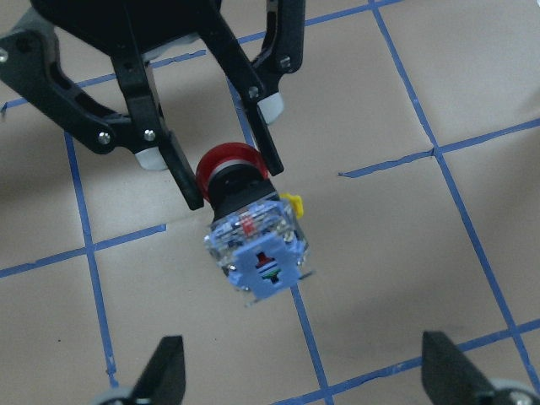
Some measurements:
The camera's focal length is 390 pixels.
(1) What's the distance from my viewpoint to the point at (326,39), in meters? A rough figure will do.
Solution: Somewhere near 0.58m.
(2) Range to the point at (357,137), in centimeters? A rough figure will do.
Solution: The camera is 54cm from the point at (357,137).
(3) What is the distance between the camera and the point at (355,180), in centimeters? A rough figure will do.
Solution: About 52cm from the camera.
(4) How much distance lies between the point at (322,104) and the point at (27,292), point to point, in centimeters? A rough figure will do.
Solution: Straight line: 46cm.
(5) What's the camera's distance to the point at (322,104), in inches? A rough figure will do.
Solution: 22in.
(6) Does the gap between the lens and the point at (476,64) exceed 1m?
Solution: No.
